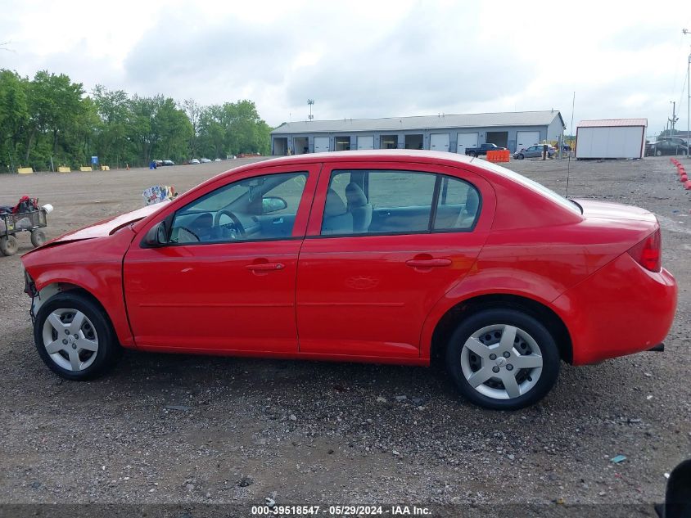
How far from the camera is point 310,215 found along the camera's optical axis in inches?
156

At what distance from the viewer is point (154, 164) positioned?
59.7 m

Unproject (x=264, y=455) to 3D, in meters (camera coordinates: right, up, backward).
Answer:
(-0.50, -1.21, -3.41)

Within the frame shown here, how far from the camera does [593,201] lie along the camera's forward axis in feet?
15.4

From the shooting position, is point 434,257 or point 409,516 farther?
point 434,257

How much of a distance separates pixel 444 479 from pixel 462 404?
0.88 meters

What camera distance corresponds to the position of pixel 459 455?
3356 millimetres

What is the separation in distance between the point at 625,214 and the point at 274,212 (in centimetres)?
252

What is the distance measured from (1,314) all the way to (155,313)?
3.32m

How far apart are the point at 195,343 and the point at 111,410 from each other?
0.75 metres

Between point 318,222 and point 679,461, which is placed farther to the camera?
point 318,222

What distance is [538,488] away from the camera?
9.87ft

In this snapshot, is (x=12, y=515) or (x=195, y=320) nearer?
(x=12, y=515)

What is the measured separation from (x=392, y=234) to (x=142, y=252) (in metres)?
1.89

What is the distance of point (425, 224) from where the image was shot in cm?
378

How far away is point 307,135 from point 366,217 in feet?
240

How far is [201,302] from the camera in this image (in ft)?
13.4

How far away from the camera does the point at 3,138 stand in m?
74.8

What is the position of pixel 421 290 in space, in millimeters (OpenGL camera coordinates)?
(504, -207, -3692)

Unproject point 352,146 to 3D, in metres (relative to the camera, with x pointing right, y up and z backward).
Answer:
(0.88, 14.32, -70.31)

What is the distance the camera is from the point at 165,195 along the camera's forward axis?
10.5m
